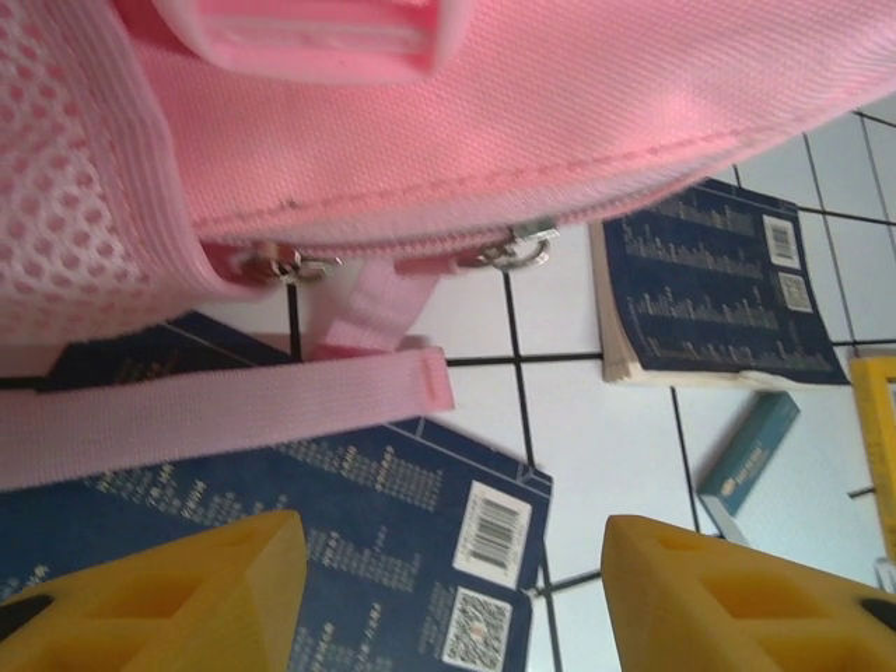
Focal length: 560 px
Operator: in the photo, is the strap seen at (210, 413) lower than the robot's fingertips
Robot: no
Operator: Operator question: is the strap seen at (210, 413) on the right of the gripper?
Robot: no
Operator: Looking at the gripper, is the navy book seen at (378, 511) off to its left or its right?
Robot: left
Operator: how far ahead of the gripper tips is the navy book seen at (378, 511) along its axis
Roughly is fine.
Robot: 8 cm
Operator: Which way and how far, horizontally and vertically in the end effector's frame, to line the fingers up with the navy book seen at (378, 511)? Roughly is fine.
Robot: left by 3 cm, then down by 7 cm
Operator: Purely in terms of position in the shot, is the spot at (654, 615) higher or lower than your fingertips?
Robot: lower
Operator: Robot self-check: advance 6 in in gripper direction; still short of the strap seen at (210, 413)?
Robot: no
